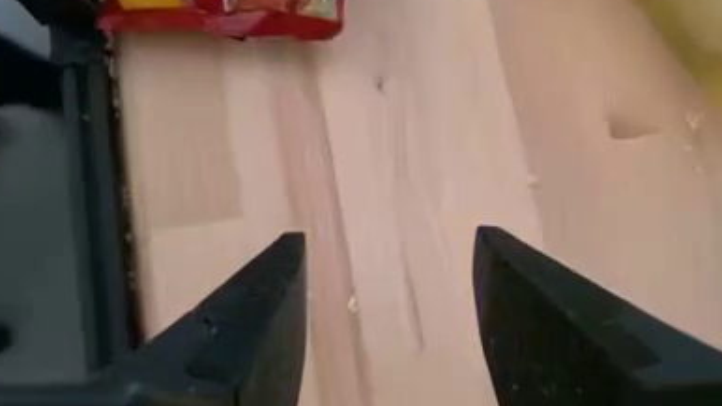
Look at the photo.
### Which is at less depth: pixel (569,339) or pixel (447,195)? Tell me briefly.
Pixel (569,339).

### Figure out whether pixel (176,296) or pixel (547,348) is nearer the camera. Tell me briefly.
Should be pixel (547,348).

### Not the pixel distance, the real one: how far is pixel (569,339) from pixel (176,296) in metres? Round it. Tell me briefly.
About 0.23 metres apart.

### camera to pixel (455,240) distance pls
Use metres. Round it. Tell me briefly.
Looks like 0.29 metres.

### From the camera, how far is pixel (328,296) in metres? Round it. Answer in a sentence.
Pixel (328,296) sits about 0.28 metres away.

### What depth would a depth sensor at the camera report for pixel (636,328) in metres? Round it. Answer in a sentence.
It's 0.07 metres away.

